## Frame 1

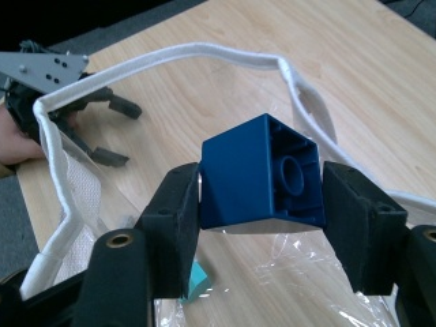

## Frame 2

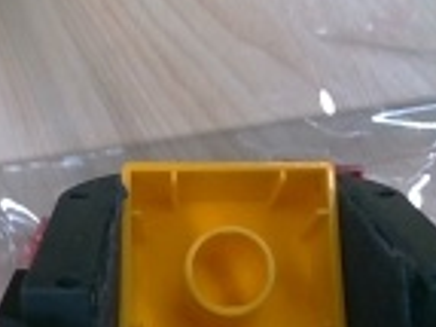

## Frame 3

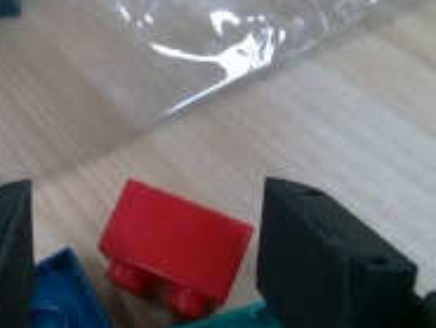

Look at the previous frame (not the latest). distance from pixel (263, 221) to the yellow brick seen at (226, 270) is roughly 0.4 inches
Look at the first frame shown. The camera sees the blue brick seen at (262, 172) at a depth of 3.4 inches.
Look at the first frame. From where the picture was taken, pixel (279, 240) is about 12.3 inches away.
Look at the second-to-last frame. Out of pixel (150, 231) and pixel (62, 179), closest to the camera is pixel (150, 231).
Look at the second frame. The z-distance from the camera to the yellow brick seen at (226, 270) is 3.8 inches.
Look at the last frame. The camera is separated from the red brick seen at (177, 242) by 4.7 inches.
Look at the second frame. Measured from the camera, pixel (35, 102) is 11.1 inches away.
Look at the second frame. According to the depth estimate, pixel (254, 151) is 10.9 inches from the camera.
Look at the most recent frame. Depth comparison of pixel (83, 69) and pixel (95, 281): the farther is pixel (83, 69).
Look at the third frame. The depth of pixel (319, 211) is 3.6 inches.
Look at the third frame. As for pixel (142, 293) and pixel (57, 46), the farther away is pixel (57, 46).
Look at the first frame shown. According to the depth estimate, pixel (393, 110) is 14.5 inches from the camera.
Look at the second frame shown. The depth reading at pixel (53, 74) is 11.2 inches.
